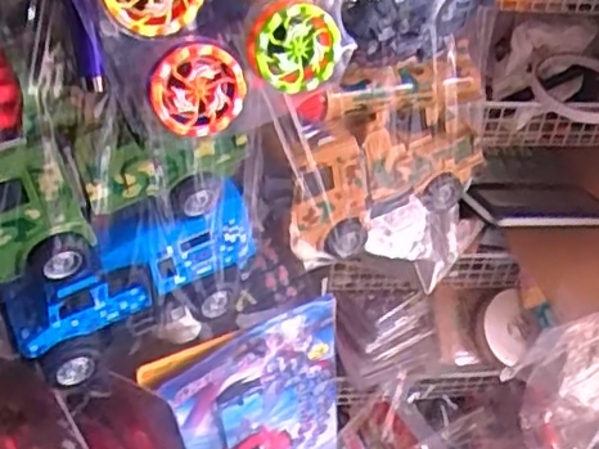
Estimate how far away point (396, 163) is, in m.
0.488
